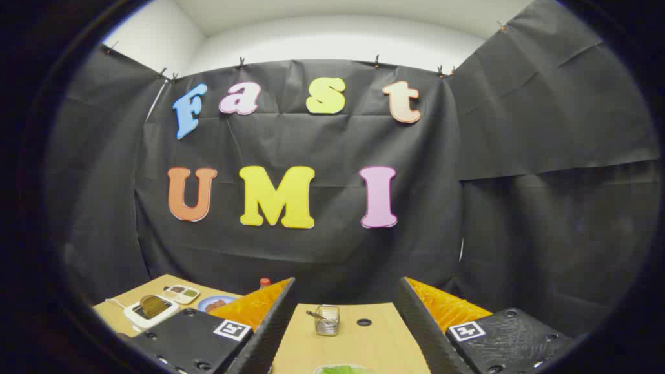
Input: In this picture, how far from the camera is the blue plate at (215,303) (centimetres)? Roughly is fine.
Output: Somewhere near 63 centimeters.
Input: what depth is the spot at pixel (350,48) at
Answer in centimetres. Roughly is fine.
Output: Its depth is about 97 centimeters.
Input: What is the distance between the spot at pixel (268,262) and the blue plate at (215,303), measured point to point (centimetres)? Roughly is fine.
Output: The distance is about 37 centimeters.
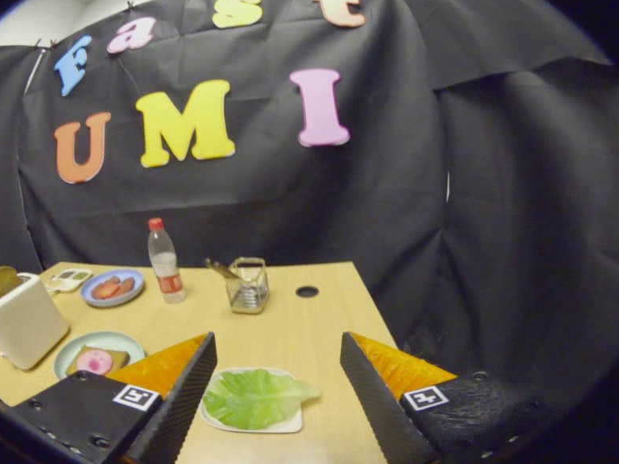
Input: In this picture, how far from the camera is the lettuce leaf at (254,398) (centimetres)? Roughly is fine.
Output: Somewhere near 28 centimeters.
Input: what depth is the spot at pixel (278,205) at
Answer in centimetres. Roughly is fine.
Output: Its depth is about 85 centimeters.
Input: What is the distance between the lettuce leaf at (254,398) and the table at (317,321), measured point to point (centimetres)? Roughly is fine.
Output: The distance is about 25 centimeters.
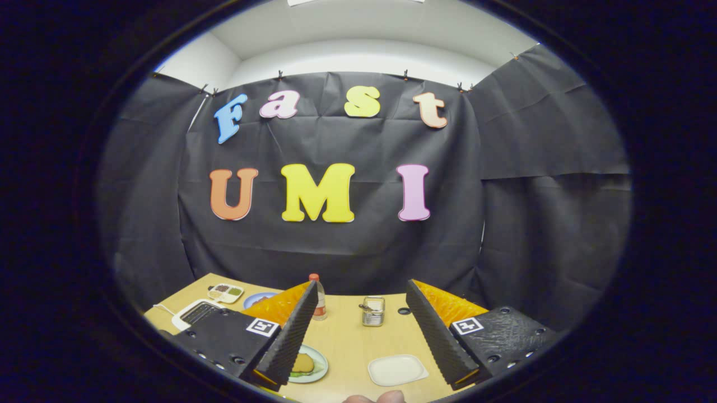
Input: In this picture, how far from the camera is the metal holder at (372,311) (centimetres)? Roughly is fine.
Output: Somewhere near 52 centimeters.
Input: what depth is the wooden table at (347,336) at
Answer in centimetres. Roughly is fine.
Output: Its depth is about 44 centimeters.
Input: What is the distance between the wooden table at (347,336) and the metal holder at (372,311), measured point to point (centimetres)? Roughly is fine.
Output: The distance is about 14 centimeters.
